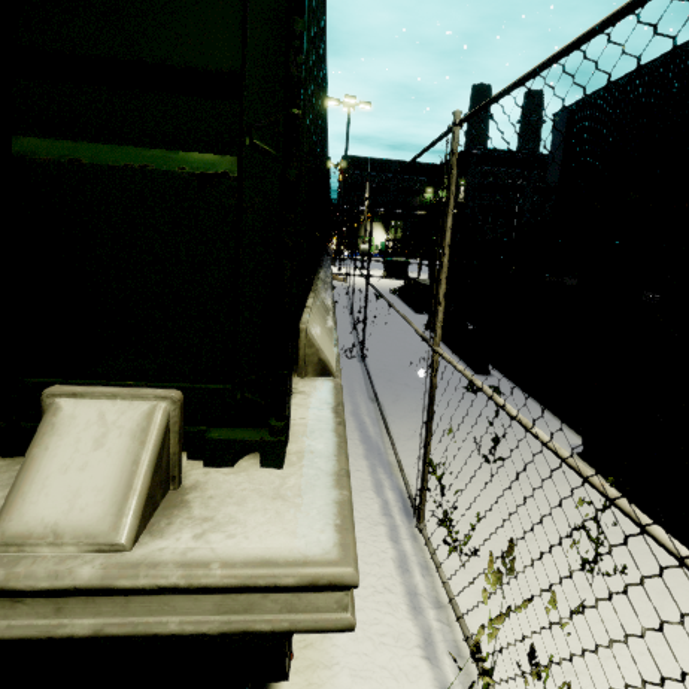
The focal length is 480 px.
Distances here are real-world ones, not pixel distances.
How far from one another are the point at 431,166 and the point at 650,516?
7743 centimetres

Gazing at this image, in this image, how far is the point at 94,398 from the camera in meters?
1.23

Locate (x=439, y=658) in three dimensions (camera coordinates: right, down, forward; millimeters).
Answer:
(519, 1654, 2651)

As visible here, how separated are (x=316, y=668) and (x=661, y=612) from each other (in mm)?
2300

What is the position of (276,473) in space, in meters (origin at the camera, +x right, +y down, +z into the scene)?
(-0.18, 0.36, 1.40)

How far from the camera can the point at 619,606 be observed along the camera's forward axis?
124 inches

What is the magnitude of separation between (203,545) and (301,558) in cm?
21

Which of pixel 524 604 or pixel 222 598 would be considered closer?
pixel 222 598

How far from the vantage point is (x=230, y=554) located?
1059 millimetres

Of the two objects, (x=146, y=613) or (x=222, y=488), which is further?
(x=222, y=488)

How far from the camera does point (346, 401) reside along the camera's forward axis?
6381 mm

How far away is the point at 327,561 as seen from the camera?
3.42ft

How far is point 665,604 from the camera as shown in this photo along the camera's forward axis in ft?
10.4

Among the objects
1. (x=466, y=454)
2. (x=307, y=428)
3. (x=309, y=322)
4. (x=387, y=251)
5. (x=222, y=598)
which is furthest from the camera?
(x=387, y=251)

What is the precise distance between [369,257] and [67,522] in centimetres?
762

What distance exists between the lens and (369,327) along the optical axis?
40.8ft

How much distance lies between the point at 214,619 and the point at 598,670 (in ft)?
8.72

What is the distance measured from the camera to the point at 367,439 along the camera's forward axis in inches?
208

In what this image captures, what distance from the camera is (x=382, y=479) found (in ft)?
14.6

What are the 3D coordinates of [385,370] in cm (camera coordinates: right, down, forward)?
(76, 43, 844)

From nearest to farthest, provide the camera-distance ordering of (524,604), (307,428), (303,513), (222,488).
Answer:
(303,513), (222,488), (307,428), (524,604)

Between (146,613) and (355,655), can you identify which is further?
(355,655)

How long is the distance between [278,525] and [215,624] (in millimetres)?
216
